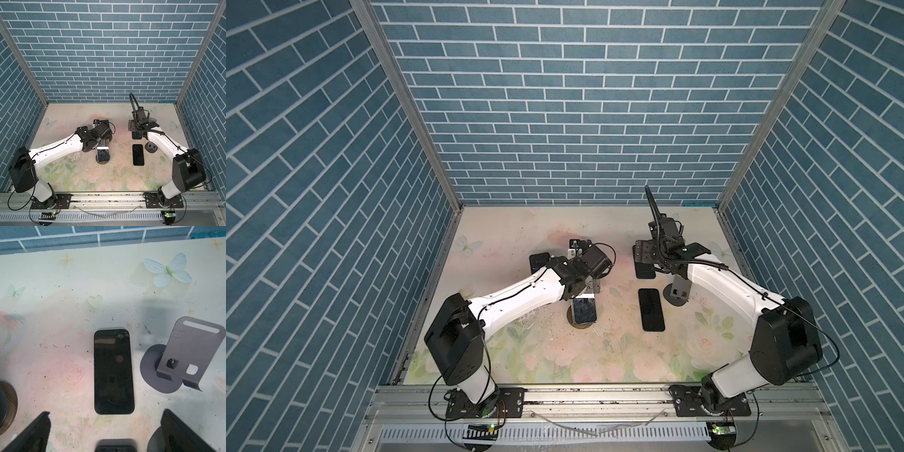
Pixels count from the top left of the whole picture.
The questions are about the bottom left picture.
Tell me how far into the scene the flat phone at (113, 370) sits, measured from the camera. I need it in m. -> 0.241 meters
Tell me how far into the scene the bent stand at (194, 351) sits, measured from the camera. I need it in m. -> 0.170 meters
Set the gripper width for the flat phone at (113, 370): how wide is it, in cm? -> 7.1 centimeters
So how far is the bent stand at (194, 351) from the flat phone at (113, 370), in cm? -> 12.9 centimeters
